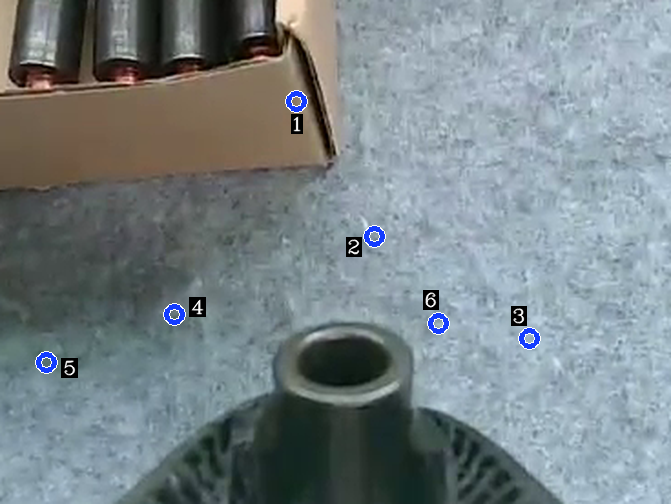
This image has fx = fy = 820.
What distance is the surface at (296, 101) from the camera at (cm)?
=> 19.1
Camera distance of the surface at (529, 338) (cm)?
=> 20.9
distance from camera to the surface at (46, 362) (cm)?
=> 22.9
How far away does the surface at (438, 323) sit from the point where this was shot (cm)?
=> 21.5
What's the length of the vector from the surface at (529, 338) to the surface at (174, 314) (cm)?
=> 9.5
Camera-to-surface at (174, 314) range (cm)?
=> 22.8
